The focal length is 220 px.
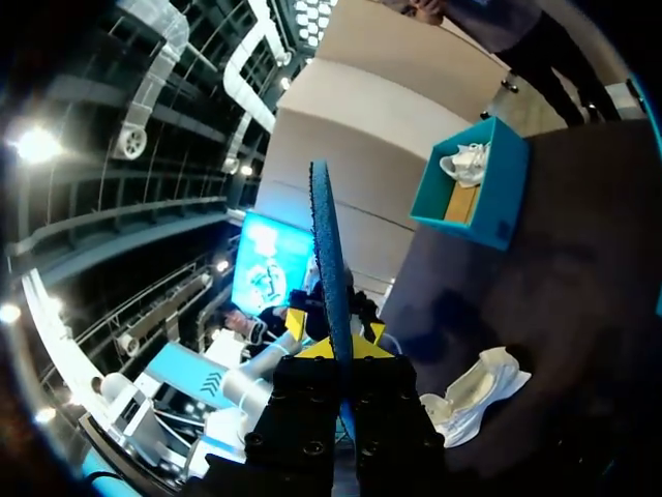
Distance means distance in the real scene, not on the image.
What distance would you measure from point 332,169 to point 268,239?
803mm

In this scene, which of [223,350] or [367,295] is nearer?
[367,295]

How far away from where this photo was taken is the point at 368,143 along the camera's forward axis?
1.546 metres

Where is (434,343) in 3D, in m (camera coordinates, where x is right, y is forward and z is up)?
(0.268, 0.578, -0.265)

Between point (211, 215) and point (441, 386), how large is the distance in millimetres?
6800

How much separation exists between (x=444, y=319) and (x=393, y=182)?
1446 millimetres

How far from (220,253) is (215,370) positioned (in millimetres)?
4869

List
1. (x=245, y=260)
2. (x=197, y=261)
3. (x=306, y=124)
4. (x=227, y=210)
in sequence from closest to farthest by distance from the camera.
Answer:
1. (x=306, y=124)
2. (x=245, y=260)
3. (x=197, y=261)
4. (x=227, y=210)

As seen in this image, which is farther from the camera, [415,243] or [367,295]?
[367,295]

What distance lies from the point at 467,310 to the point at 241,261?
183.0cm

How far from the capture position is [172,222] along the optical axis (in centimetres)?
409.4

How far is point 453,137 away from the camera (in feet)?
1.809

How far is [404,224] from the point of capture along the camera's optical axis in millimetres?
2043

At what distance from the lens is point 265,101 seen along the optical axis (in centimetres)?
478.0

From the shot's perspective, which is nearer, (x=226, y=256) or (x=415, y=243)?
(x=415, y=243)

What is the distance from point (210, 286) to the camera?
5.838 m

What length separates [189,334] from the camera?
16.648 ft

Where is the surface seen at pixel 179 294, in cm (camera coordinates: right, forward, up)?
(-442.5, 449.9, -105.6)

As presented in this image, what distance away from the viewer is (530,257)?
0.341 m

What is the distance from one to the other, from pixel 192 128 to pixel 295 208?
3978 millimetres

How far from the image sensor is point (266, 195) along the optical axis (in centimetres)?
192.9

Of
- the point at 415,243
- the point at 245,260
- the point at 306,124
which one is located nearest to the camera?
the point at 415,243

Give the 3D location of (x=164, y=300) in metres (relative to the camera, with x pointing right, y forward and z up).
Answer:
(-4.499, 3.954, -1.143)
